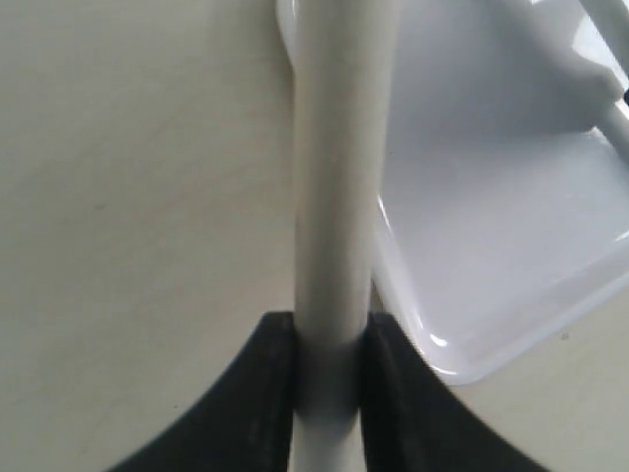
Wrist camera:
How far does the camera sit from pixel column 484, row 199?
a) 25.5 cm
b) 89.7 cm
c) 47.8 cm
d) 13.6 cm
a
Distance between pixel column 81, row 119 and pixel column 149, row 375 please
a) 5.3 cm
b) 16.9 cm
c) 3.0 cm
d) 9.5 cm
d
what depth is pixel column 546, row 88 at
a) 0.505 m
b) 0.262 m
b
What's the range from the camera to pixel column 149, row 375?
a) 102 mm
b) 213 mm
b
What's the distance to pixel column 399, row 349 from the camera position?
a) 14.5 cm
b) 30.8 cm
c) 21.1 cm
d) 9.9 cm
d
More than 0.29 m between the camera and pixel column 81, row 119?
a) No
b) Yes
a
